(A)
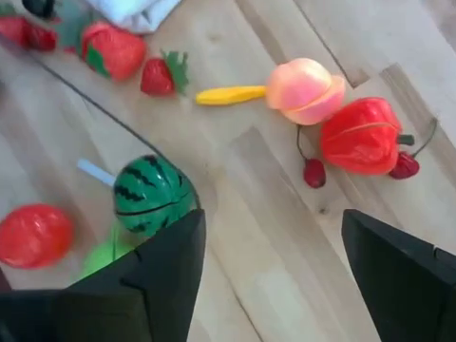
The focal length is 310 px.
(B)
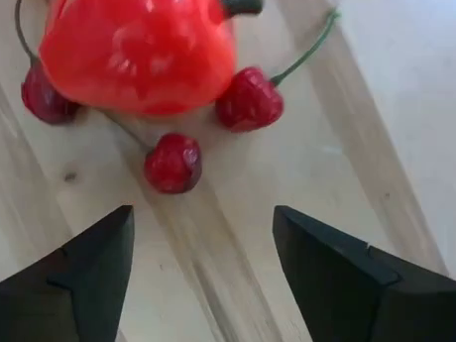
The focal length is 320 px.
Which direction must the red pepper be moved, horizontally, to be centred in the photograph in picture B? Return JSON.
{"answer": "right"}
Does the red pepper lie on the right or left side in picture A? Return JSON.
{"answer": "right"}
